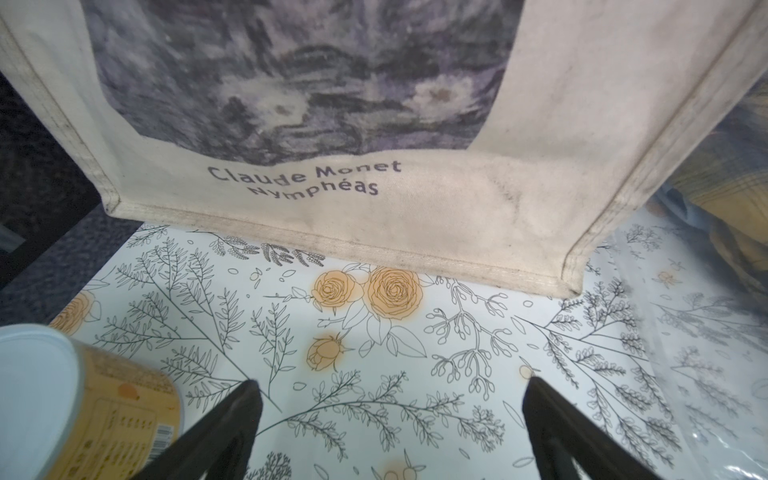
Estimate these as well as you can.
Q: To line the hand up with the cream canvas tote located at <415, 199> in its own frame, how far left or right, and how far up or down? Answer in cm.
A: right: 1.6, up: 3.8
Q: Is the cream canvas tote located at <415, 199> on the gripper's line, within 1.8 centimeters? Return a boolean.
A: False
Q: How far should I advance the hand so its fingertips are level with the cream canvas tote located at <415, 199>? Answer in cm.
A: 8.1
